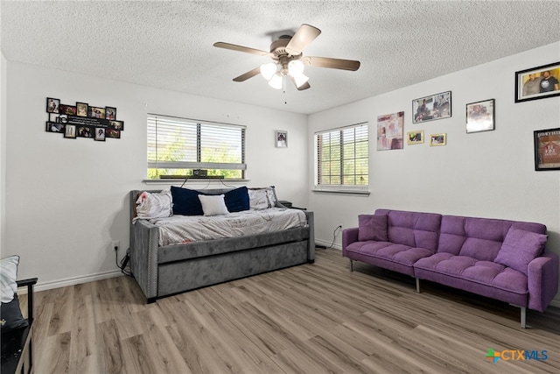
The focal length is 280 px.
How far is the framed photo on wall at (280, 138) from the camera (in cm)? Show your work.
Edges: (281, 130), (281, 148)
Physical span ≈ 33.2 cm
Apparent span = 148 − 130 = 18 px
Distance from the camera = focal length × physical span ÷ apparent span = 280 × 33.2 ÷ 18 = 516.4 cm
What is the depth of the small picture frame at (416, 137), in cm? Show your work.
Edges: (406, 137), (424, 137)
Physical span ≈ 23.9 cm
Apparent span = 424 − 406 = 18 px
Distance from the camera = focal length × physical span ÷ apparent span = 280 × 23.9 ÷ 18 = 371.8 cm
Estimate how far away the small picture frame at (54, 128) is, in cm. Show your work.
Edges: (45, 126), (64, 128)
Physical span ≈ 21.4 cm
Apparent span = √((64 − 45)² + (128 − 126)²) = 19 px
Distance from the camera = focal length × physical span ÷ apparent span = 280 × 21.4 ÷ 19 = 315.4 cm
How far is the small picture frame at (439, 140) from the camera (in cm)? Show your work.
Edges: (429, 139), (446, 139)
Physical span ≈ 21.6 cm
Apparent span = 446 − 429 = 17 px
Distance from the camera = focal length × physical span ÷ apparent span = 280 × 21.6 ÷ 17 = 355.8 cm
